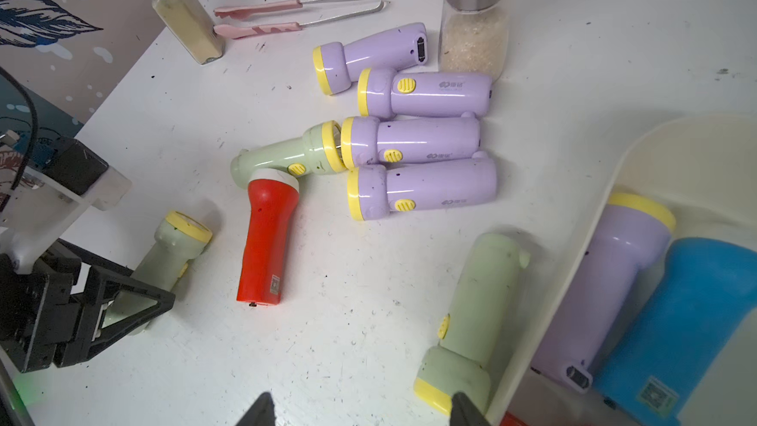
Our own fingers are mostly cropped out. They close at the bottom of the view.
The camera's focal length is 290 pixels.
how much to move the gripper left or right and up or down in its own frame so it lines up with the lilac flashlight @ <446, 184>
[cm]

7 centimeters right, 2 centimeters up

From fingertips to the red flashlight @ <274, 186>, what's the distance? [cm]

Roughly 21 centimeters

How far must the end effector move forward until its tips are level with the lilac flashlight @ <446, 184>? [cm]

Roughly 17 centimeters

